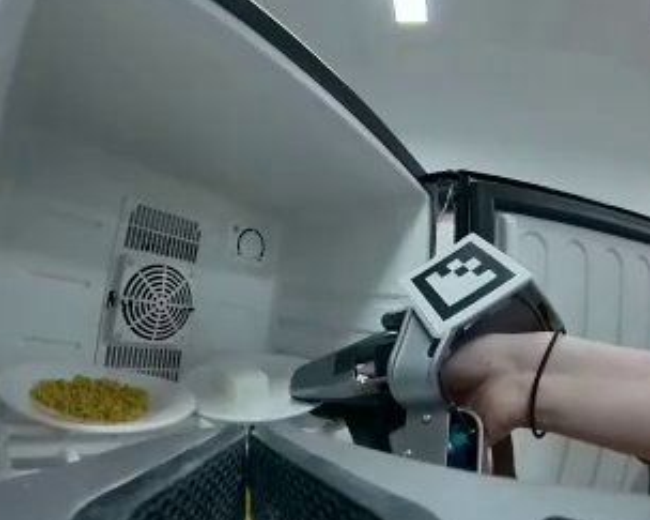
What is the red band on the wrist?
The band is black, not red.
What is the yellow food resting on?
The yellow food is on a white plate.
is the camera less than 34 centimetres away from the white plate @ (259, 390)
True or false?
True
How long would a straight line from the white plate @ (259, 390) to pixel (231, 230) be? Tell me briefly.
As the crow flies, the white plate @ (259, 390) to pixel (231, 230) is 22.5 centimetres.
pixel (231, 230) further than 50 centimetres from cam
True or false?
False
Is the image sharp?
No, it's somewhat blurry.
